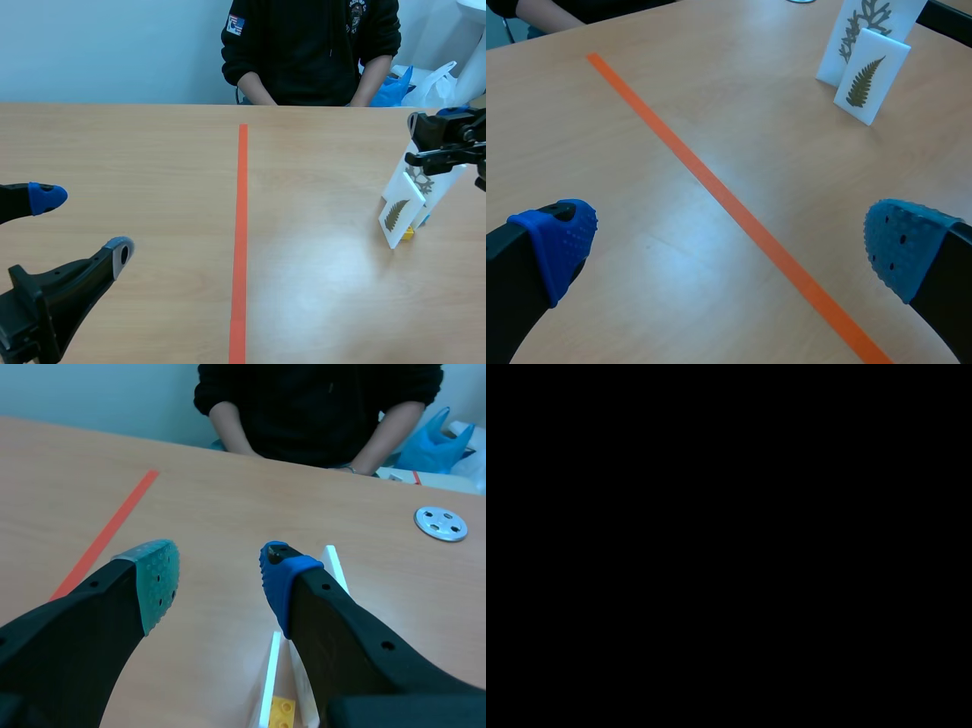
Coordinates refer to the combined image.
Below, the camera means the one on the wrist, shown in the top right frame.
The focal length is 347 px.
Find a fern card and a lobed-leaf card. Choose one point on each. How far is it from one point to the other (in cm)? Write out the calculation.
Fern card: pixel (867, 74), depth ≈ 43.6 cm
Lobed-leaf card: pixel (871, 15), depth ≈ 43.6 cm
Difference across the image ≈ 7.5 cm
Depth difference = 43.6 - 43.6 = 0.0 cm
Total distance = √(difference across the image² + depth difference²) = √(7.5² + 0.0²) = 7.5 cm
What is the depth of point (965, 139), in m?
0.456
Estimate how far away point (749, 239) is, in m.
0.345
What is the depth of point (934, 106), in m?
0.496
